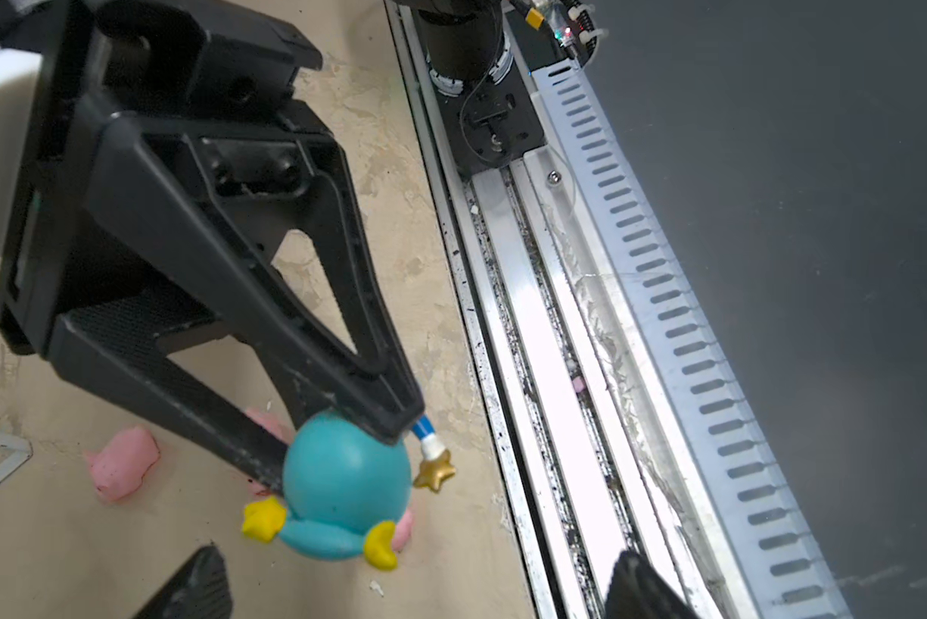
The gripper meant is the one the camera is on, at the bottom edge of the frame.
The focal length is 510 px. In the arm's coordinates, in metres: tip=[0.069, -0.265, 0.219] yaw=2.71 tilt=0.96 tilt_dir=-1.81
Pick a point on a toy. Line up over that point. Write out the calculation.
Toy: pixel (347, 477)
Going straight down, the gripper lands at: (523, 568)
Gap right in the picture ≈ -0.015 m
Gap up in the picture ≈ 0.017 m
Picture right, in the arm's axes = (cos(yaw), sin(yaw)) = (cos(2.71), sin(2.71)) = (-0.908, 0.418)
Picture up, in the arm's axes = (-sin(yaw), cos(yaw)) = (-0.418, -0.908)
Move = gap right × picture right + gap up × picture up = -0.015 × (-0.908, 0.418) + 0.017 × (-0.418, -0.908) = (0.007, -0.022) m
Target = tip + move = (0.069, -0.265) + (0.007, -0.022) = (0.076, -0.287) m
Length of the move = √(0.007² + (-0.022)²) = 0.023 m
Lined up before the move (within 0.02 m)? 0.023 ≥ 0.02, so no
